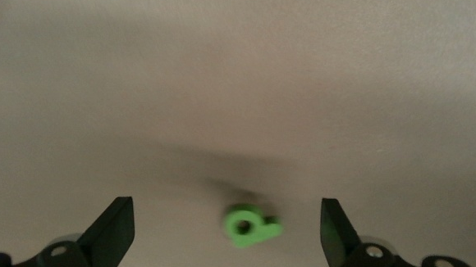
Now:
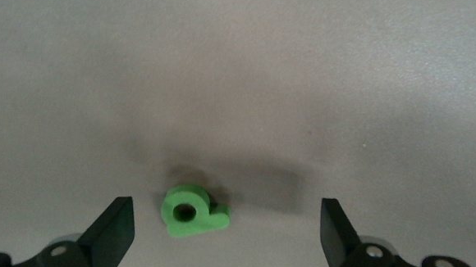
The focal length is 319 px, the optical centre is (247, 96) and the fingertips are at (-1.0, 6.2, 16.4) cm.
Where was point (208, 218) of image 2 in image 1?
[264, 229]
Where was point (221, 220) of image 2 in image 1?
[275, 230]
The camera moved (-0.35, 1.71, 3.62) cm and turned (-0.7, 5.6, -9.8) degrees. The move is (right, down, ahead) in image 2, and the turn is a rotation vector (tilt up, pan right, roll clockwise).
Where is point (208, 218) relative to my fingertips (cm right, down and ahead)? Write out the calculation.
Same point in image 1: (264, 229)
Lens distortion: small
Corrected for the turn = (264, 229) rotated by (0.7, -5.6, 9.8) degrees = (210, 223)
Parallax in y = 223 − 218 = 5 px, too small to triangulate
Depth by eye ≈ 15.7 cm
Right of the camera = (x − centre x) × depth / focal length = (208 − 247) × 15.7 / 319 = -1.9 cm
Down from the camera = (y − centre y) × depth / focal length = (218 − 96) × 15.7 / 319 = 6.0 cm
Offset = (right, down, depth) − fingertips = (-1.9, 6.0, 15.7) − (-1.0, 6.2, 16.4) = (-0.9, -0.2, -0.7) cm
Would the fingertips close on that exact spot? yes
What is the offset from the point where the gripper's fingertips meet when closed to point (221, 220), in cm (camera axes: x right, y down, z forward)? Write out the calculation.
Same point in image 1: (275, 230)
Lens distortion: small
Corrected for the turn = (275, 230) rotated by (0.7, -5.6, 9.8) degrees = (221, 226)
Parallax in y = 226 − 220 = 6 px, too small to triangulate
Depth by eye ≈ 15.7 cm
Right of the camera = (x − centre x) × depth / focal length = (221 − 247) × 15.7 / 319 = -1.3 cm
Down from the camera = (y − centre y) × depth / focal length = (220 − 96) × 15.7 / 319 = 6.1 cm
Offset = (right, down, depth) − fingertips = (-1.3, 6.1, 15.7) − (-1.0, 6.2, 16.4) = (-0.3, -0.1, -0.7) cm
Would the fingertips close on that exact spot? yes
